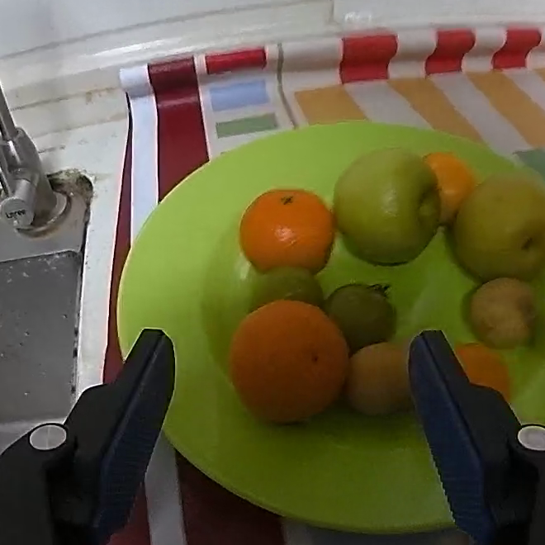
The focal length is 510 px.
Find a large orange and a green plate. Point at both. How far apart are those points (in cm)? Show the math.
Large orange: at (286, 352), depth: about 15.4 cm
Green plate: at (345, 471), depth: about 14.9 cm
Difference in the image plane: about 4.5 cm
Depth difference = 15.4 - 14.9 = 0.5 cm
Total distance = sqrt(difference in the image plane^2 + depth difference^2) = sqrt(4.5^2 + 0.5^2) = 4.5 cm
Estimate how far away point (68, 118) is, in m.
0.343
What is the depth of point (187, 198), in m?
0.248
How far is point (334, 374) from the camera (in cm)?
15.9
